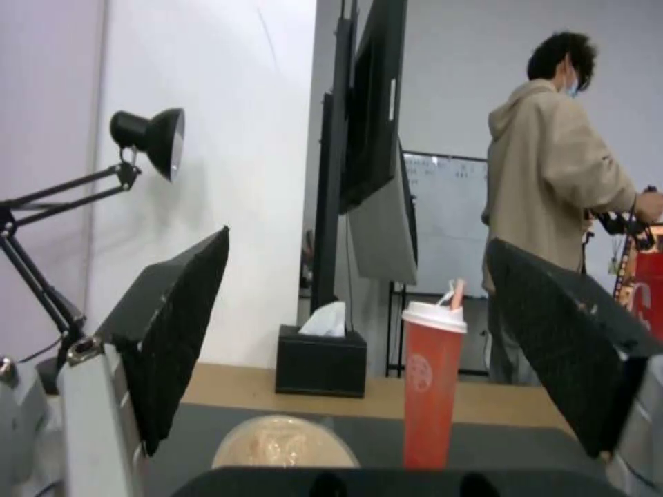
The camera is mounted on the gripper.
How far into the scene is the point at 534,187, counting from the camera, in m? Leave out the unit.
=> 1.239
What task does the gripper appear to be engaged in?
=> Approaching a cup and bowl
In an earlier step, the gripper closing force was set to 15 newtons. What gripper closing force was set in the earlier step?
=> The gripper closing force was set to 15 newtons.
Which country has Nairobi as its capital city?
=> Kenya
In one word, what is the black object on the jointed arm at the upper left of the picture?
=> Lamp
How much distance lies between the point at 358,404 and the bowl located at 284,442, point to point, in m? Leave out the unit.
=> 0.313
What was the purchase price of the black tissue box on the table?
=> Cannot tell from the photo
Could you estimate how far the bowl located at 284,442 is from the camera, in m? Leave out the unit.
=> 0.418
